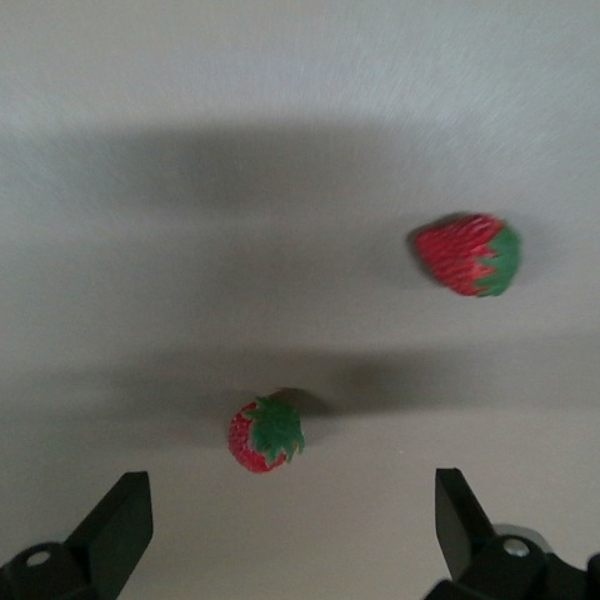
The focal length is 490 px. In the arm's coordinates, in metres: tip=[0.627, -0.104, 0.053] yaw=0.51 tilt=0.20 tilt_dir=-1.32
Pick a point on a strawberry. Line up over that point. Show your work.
Strawberry: pixel (470, 253)
Where the gripper would land: (307, 389)
Error right in the image ≈ 0.064 m
Error up in the image ≈ 0.069 m
Image right, in the arm's axes = (cos(yaw), sin(yaw)) = (cos(0.51), sin(0.51)) = (0.873, 0.488)
Image up, in the arm's axes = (-sin(yaw), cos(yaw)) = (-0.488, 0.873)
Move = error right × image right + error up × image up = 0.064 × (0.873, 0.488) + 0.069 × (-0.488, 0.873) = (0.022, 0.091) m
Goal = tip + move = (0.627, -0.104) + (0.022, 0.091) = (0.649, -0.013) m
Distance to move = √(0.022² + 0.091²) = 0.094 m
Already lined up (within 0.02 m)? 0.094 ≥ 0.02, so no
